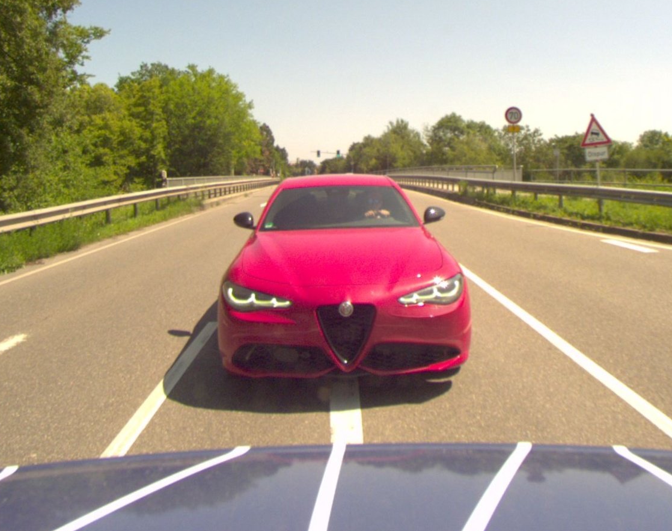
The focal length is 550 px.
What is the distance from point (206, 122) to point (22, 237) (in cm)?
5318

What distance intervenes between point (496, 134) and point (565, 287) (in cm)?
6822

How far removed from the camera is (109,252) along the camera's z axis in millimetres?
11585

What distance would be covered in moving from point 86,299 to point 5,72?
34.5 feet

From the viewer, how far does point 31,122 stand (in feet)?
49.6

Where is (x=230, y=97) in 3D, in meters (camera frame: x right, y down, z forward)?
(-12.39, -19.68, 61.46)

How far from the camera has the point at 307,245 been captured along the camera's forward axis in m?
4.85

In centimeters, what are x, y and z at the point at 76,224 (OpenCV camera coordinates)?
(-570, -94, 1204)

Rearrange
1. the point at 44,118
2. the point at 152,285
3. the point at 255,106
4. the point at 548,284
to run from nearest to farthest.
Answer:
1. the point at 548,284
2. the point at 152,285
3. the point at 44,118
4. the point at 255,106

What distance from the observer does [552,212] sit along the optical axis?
1480 centimetres

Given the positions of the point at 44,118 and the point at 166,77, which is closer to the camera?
the point at 44,118

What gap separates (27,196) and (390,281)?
1375cm

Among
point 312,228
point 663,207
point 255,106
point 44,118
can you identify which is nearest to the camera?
point 312,228

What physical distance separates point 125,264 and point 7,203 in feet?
20.0

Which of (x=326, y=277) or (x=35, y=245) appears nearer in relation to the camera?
(x=326, y=277)

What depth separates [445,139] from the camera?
233 feet

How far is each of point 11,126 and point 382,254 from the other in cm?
1345

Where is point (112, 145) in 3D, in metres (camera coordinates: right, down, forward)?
(-22.22, -11.93, 53.15)

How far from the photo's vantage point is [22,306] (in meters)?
7.22

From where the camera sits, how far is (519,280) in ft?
25.3

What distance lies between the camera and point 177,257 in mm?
10679

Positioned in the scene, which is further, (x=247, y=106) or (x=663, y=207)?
(x=247, y=106)

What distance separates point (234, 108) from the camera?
211ft
